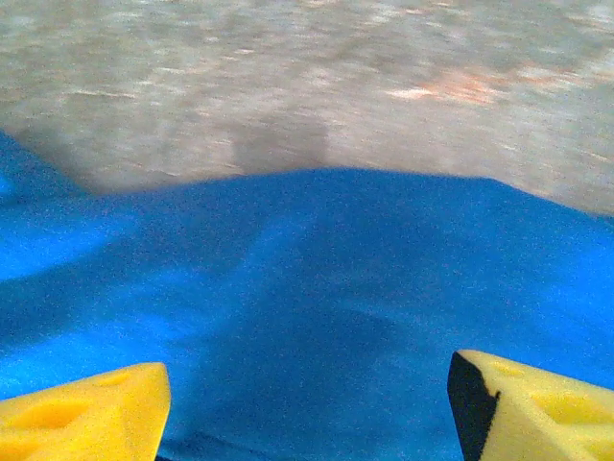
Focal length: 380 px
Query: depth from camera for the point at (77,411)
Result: Along the camera's viewing axis, the point at (77,411) is 6.8 cm out.
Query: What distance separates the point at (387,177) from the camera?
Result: The range from the camera to the point at (387,177) is 11.1 cm.
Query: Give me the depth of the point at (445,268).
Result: In this image, the depth of the point at (445,268) is roughly 11.6 cm.
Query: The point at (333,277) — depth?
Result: Along the camera's viewing axis, the point at (333,277) is 11.5 cm out.
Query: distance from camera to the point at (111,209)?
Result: The distance between the lens and the point at (111,209) is 10.5 cm.
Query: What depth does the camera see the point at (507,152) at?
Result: The range from the camera to the point at (507,152) is 12.2 cm.
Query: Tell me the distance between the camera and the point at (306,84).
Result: The point at (306,84) lies at roughly 11.4 cm from the camera.
